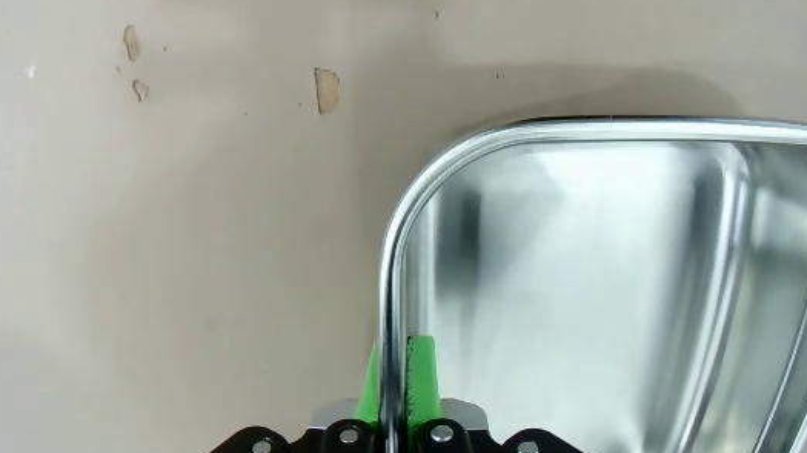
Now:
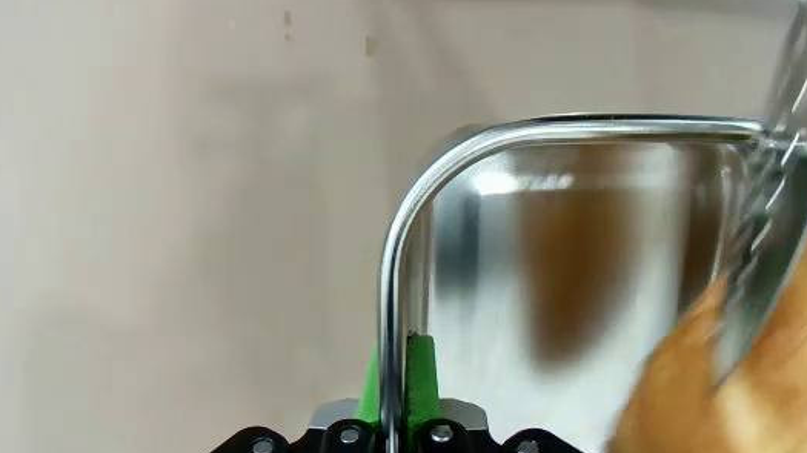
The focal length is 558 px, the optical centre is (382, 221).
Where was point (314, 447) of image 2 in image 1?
on the gripper
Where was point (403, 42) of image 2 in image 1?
[405, 78]
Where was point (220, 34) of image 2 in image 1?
[12, 98]
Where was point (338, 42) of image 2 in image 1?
[248, 90]
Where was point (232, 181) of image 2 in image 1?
[101, 372]
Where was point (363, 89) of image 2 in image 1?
[318, 199]
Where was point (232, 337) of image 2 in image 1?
out of view
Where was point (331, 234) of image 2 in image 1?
out of view
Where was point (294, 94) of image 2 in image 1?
[170, 216]
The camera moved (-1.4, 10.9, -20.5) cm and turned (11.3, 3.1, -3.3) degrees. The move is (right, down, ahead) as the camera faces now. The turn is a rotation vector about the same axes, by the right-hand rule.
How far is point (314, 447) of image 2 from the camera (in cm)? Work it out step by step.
Same point in image 1: it moves with the camera, so can't triangulate
Depth ~ 10.6 cm
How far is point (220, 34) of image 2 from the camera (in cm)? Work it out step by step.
Same point in image 1: (12, 98)
Lens distortion: too large to triangulate
Depth ~ 35.0 cm
